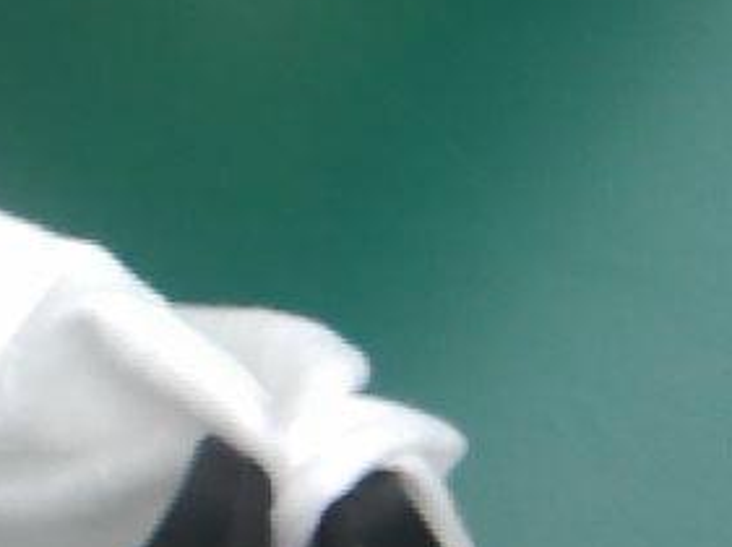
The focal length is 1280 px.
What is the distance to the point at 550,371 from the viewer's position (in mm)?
470

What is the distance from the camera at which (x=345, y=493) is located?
106 millimetres

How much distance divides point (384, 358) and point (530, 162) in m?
0.10

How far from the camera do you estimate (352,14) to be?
0.55m

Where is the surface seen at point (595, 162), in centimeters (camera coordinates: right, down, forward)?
(8.9, -4.3, 50.6)

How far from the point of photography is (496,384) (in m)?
0.47

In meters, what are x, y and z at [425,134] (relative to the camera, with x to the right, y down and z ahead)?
(0.024, -0.056, 0.517)

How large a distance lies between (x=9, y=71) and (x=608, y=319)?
0.898 ft

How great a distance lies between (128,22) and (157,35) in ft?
0.05

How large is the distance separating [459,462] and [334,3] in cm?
20.8

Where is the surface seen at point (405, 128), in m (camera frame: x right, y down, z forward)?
(0.016, -0.059, 0.519)

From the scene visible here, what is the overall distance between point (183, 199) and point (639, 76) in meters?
0.19

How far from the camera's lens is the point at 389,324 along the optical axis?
1.586 ft

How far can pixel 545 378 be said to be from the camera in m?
0.47

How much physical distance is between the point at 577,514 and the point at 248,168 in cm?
18.4

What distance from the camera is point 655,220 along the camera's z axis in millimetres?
493

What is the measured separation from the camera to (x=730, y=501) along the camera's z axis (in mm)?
447

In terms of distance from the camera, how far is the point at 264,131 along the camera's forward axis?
0.52 metres
